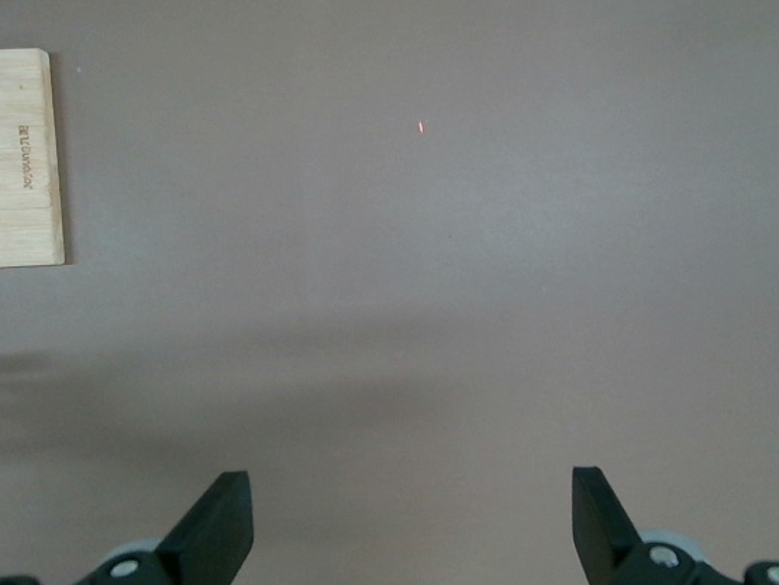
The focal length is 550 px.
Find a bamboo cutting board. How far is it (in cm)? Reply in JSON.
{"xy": [27, 186], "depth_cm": 60.8}
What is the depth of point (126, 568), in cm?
10.3
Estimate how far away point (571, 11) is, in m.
0.615
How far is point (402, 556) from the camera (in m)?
0.645
